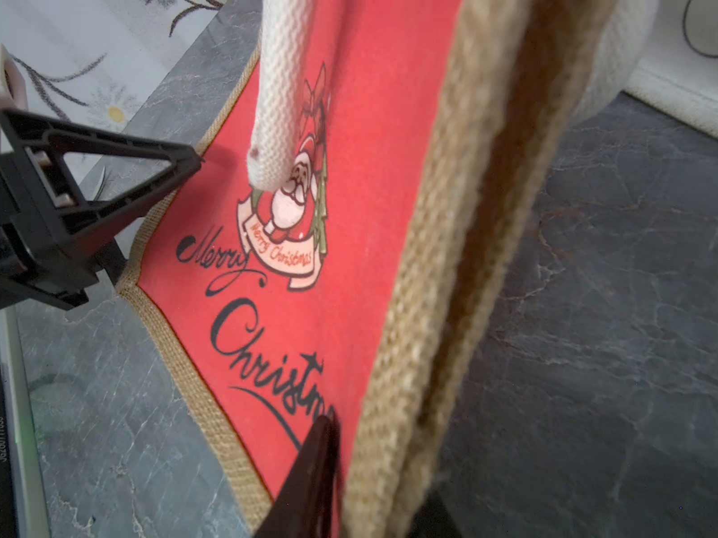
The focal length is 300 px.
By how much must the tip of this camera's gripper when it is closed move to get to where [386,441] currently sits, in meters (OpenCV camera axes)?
(0.007, -0.016, -0.034)

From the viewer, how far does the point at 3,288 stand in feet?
0.509

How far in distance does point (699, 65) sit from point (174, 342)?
29.9 centimetres

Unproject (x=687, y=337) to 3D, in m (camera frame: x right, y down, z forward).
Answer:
(0.113, 0.022, 0.107)

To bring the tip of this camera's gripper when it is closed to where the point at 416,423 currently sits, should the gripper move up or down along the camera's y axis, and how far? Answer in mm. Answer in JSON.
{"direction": "up", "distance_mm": 18}

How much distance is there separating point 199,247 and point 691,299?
0.828 feet

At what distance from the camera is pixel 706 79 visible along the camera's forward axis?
128 millimetres

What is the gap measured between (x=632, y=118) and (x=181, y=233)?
27.7 centimetres

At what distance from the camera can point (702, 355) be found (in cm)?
10.4

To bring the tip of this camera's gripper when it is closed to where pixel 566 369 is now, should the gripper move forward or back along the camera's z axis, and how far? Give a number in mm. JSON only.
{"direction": "forward", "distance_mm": 21}

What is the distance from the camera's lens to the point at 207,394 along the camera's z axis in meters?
0.167

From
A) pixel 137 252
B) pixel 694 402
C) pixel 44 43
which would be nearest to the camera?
pixel 694 402

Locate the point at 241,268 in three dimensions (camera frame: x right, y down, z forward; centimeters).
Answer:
(-7.1, -0.1, 18.2)

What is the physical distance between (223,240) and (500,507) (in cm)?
19.2

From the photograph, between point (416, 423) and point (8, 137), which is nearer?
point (416, 423)

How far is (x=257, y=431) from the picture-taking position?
0.481 feet

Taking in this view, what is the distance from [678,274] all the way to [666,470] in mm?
63

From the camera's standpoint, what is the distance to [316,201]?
5.50 inches

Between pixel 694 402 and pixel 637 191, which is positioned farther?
pixel 637 191

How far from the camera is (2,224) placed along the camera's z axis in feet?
0.476

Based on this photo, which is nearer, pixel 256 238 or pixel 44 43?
pixel 256 238

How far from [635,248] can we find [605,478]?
8.0 centimetres

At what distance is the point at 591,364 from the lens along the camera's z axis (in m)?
0.115

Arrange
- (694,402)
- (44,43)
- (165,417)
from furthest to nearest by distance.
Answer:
(44,43), (165,417), (694,402)

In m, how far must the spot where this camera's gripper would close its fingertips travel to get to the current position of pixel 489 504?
0.059

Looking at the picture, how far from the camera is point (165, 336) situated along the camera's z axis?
199mm

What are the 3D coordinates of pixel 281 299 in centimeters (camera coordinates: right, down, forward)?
(-4.0, 1.4, 15.8)
